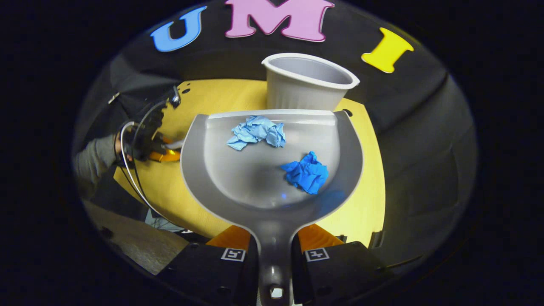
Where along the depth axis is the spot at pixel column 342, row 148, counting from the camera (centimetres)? 16.1 centimetres
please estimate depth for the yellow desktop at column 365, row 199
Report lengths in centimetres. 28.0 centimetres
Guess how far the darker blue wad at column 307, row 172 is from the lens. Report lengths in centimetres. 15.3 centimetres
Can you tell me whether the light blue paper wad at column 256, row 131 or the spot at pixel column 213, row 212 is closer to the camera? the spot at pixel column 213, row 212
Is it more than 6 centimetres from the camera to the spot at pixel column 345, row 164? yes
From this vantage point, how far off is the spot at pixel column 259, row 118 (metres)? 0.171 metres
